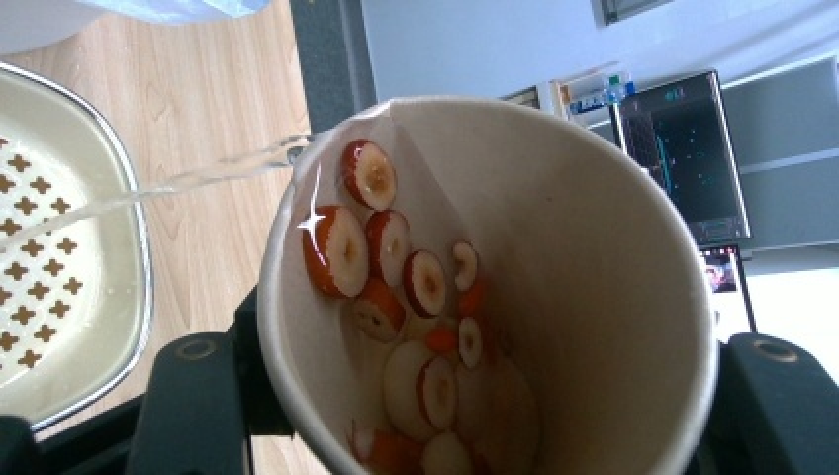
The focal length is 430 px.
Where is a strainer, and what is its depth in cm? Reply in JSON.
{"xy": [74, 272], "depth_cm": 19.6}
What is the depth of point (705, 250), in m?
1.477
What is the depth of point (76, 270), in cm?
19.6
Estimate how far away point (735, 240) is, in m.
1.470
